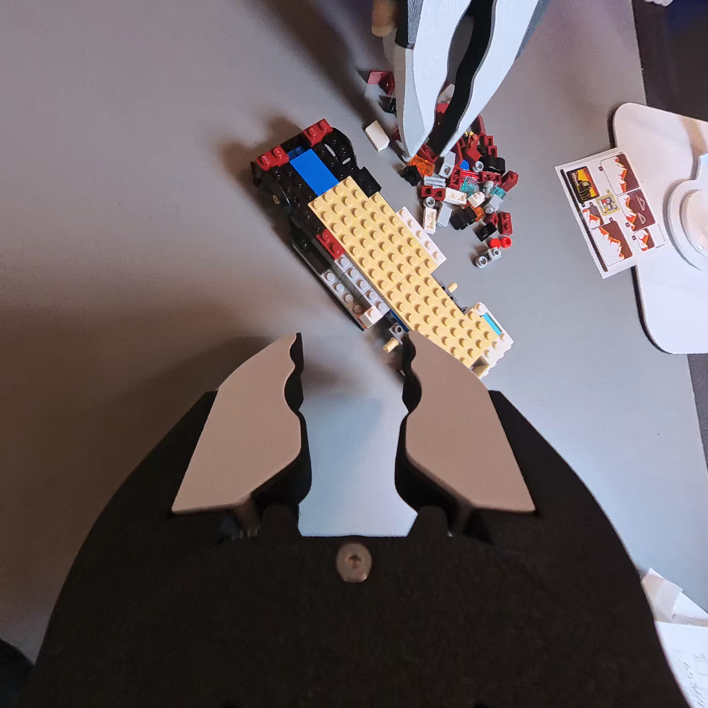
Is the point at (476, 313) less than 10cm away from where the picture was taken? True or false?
false
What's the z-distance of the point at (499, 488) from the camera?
I'd estimate 6.5cm.
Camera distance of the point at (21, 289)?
Its depth is about 14.0cm.
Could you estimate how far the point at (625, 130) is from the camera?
26.0cm, roughly.
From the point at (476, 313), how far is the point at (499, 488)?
I'd say 13.4cm.
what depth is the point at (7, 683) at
Approximately 11.5cm.
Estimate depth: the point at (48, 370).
Its depth is about 13.9cm.
